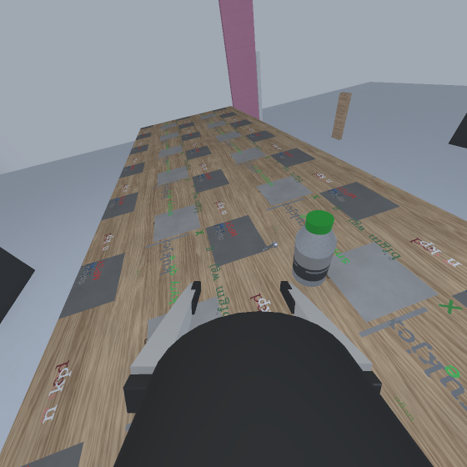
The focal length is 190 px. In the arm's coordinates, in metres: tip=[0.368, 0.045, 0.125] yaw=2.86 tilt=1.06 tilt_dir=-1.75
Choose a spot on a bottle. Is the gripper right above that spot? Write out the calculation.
Bottle: pixel (313, 248)
Going straight down, the gripper lands at: (253, 335)
Offset right in the picture ≈ 0.087 m
Offset up in the picture ≈ 0.064 m
Picture right, in the arm's axes = (cos(yaw), sin(yaw)) = (cos(2.86), sin(2.86)) = (-0.961, 0.278)
Picture up, in the arm's axes = (-sin(yaw), cos(yaw)) = (-0.278, -0.961)
Move = offset right * picture right + offset up * picture up = 0.087 * (-0.961, 0.278) + 0.064 * (-0.278, -0.961) = (-0.101, -0.037) m
New position = tip + move = (0.368, 0.045) + (-0.101, -0.037) = (0.267, 0.008) m
Length of the move = sqrt((-0.101)^2 + (-0.037)^2) = 0.108 m
Lined up (within 0.02 m)? 0.108 >= 0.02, so no
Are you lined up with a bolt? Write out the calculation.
Bolt: pixel (270, 246)
Going straight down, the gripper lands at: (253, 335)
Offset right in the picture ≈ 0.046 m
Offset up in the picture ≈ 0.141 m
Picture right, in the arm's axes = (cos(yaw), sin(yaw)) = (cos(2.86), sin(2.86)) = (-0.961, 0.278)
Picture up, in the arm's axes = (-sin(yaw), cos(yaw)) = (-0.278, -0.961)
Move = offset right * picture right + offset up * picture up = 0.046 * (-0.961, 0.278) + 0.141 * (-0.278, -0.961) = (-0.083, -0.123) m
New position = tip + move = (0.368, 0.045) + (-0.083, -0.123) = (0.285, -0.078) m
Length of the move = sqrt((-0.083)^2 + (-0.123)^2) = 0.148 m
Lined up (within 0.02 m)? 0.148 >= 0.02, so no
